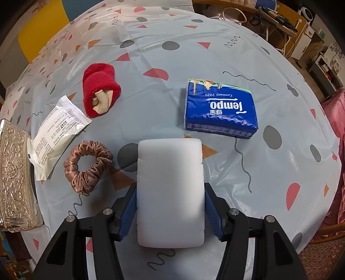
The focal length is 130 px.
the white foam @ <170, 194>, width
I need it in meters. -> Roughly 0.056 m.
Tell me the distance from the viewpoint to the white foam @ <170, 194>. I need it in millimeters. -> Roughly 101 mm.
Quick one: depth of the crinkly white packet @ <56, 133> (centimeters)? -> Roughly 12.3 cm.
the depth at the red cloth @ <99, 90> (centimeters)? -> Roughly 12.6 cm.
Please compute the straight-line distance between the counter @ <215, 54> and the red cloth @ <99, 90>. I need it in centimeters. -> Roughly 18.7 cm.
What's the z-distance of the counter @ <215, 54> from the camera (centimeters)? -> Roughly 16.8 cm.
